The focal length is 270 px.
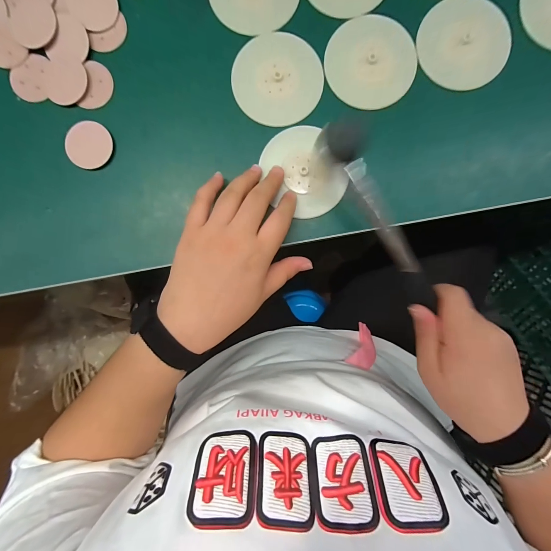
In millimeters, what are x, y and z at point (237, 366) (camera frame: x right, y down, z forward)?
(-51, 121, 358)

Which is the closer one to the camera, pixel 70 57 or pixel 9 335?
pixel 70 57

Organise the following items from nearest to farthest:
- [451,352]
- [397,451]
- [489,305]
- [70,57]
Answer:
[397,451] → [451,352] → [70,57] → [489,305]

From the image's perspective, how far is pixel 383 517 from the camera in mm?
171

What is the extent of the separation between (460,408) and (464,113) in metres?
0.276

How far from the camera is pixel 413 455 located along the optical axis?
0.199m

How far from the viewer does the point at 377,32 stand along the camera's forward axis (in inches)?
10.08

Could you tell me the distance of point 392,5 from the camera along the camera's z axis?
258mm

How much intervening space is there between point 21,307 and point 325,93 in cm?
93.7

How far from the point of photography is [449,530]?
0.163 metres

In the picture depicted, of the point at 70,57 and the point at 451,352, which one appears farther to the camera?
the point at 70,57

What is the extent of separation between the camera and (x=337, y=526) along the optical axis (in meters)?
0.173

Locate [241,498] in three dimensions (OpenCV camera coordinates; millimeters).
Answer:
(-21, 142, 172)

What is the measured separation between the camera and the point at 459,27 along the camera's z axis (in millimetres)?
255

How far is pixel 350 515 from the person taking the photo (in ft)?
0.579

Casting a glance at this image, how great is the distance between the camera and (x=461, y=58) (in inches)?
10.11

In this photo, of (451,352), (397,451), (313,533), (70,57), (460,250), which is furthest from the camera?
(460,250)

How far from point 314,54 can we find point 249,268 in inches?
8.52

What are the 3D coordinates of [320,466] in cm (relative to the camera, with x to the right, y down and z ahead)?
(3.3, 14.1, 20.0)

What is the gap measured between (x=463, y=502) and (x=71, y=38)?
48.8 centimetres

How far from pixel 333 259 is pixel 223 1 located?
1.852ft

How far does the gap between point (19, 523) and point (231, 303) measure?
215 mm
